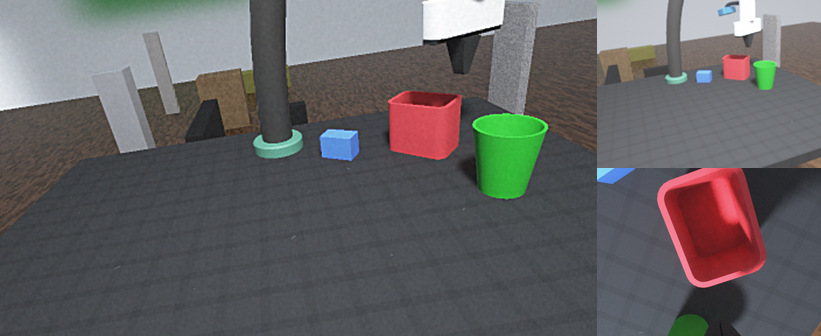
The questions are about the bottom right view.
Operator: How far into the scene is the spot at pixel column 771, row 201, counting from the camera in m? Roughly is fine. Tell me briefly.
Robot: 0.24 m.
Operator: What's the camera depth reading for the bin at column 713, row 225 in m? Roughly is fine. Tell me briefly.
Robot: I'd say 0.24 m.
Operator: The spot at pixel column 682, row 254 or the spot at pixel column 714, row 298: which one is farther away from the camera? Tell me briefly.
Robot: The spot at pixel column 714, row 298 is more distant.
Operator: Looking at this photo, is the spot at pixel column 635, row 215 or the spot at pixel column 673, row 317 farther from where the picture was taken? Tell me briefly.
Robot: I think the spot at pixel column 673, row 317.
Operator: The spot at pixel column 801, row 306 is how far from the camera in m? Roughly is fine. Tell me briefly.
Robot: That's 0.27 m.
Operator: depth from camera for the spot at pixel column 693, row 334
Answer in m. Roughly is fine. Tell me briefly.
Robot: It's 0.22 m away.
